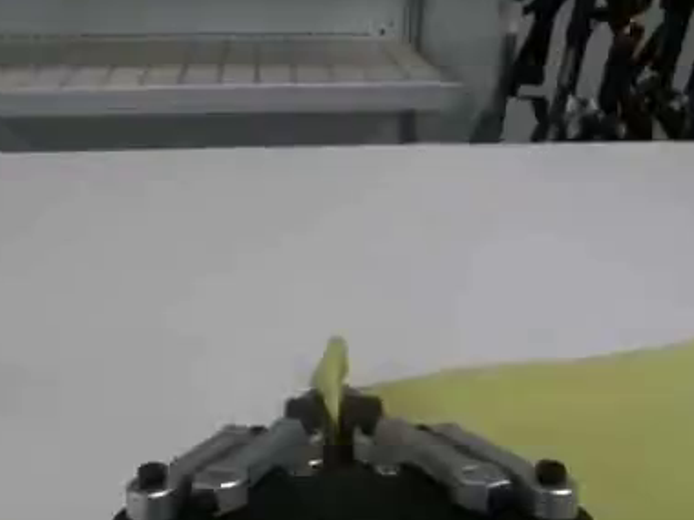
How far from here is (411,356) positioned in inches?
10.69

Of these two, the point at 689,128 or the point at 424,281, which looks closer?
the point at 424,281

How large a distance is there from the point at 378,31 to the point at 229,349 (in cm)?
109.8

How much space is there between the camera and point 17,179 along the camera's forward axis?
398 mm

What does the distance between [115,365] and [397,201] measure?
21.9cm

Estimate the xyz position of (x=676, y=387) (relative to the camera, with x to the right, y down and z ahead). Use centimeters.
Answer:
(13.6, 5.3, 26.0)

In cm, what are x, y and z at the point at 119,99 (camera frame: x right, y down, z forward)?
(-33.2, -23.4, 85.2)

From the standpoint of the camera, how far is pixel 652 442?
0.233 metres

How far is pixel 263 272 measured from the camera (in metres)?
0.322

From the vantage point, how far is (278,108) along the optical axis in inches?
35.27

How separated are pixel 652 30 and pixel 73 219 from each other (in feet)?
3.549

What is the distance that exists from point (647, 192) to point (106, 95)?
2.347 ft

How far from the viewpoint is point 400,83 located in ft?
2.995

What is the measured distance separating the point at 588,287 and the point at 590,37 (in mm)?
862

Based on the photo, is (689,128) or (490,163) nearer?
(490,163)

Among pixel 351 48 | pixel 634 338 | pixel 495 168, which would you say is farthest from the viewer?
pixel 351 48

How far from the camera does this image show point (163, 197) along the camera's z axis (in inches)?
15.40

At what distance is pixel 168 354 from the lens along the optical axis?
0.260m

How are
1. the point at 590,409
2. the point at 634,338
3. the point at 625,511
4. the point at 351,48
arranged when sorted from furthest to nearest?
the point at 351,48 → the point at 634,338 → the point at 590,409 → the point at 625,511

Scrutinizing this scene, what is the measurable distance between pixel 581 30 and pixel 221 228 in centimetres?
88.3

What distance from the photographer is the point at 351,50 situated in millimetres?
1112

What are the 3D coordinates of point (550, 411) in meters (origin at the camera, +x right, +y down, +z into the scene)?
(0.080, 0.060, 0.246)

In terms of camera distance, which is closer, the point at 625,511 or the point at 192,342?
the point at 625,511
